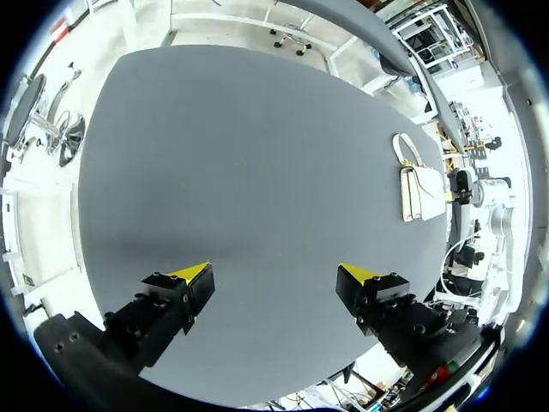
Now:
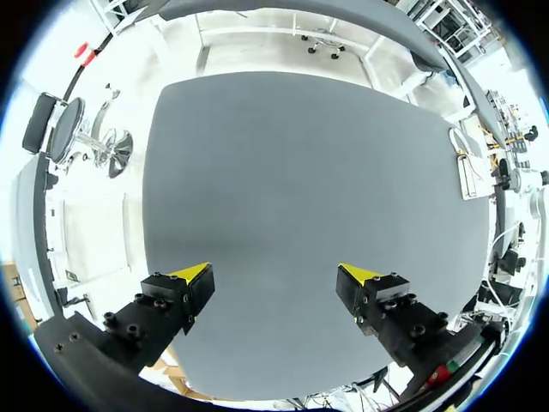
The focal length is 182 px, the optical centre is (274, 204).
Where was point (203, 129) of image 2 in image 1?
[153, 99]
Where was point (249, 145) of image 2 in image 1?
[201, 118]
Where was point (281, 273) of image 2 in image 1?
[234, 269]
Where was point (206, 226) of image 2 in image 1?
[145, 212]
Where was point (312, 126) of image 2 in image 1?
[273, 104]
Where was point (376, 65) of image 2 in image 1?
[339, 66]
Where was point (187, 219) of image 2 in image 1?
[125, 204]
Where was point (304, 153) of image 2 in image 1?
[263, 131]
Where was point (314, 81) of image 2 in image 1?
[280, 61]
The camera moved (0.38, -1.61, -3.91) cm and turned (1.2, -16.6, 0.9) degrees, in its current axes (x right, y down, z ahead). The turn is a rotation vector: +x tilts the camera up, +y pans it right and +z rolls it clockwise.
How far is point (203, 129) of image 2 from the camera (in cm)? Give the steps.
Same point in image 1: (153, 99)
Lens distortion: too large to triangulate
Depth ≈ 25.8 cm
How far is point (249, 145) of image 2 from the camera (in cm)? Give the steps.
Same point in image 1: (201, 118)
Lens distortion: too large to triangulate
Depth ≈ 26.4 cm
